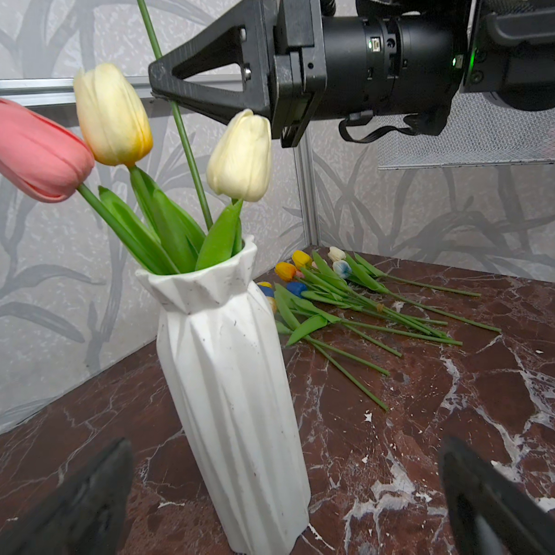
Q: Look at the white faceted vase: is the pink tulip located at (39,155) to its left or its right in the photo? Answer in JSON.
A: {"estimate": "left"}
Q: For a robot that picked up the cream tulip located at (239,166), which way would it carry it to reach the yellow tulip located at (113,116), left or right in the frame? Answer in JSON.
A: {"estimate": "left"}
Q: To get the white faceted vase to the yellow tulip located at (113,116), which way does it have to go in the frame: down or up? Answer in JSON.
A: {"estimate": "up"}
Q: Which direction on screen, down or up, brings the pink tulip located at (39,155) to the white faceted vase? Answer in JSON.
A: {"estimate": "down"}
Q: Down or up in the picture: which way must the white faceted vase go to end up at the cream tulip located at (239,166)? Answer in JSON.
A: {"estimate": "up"}
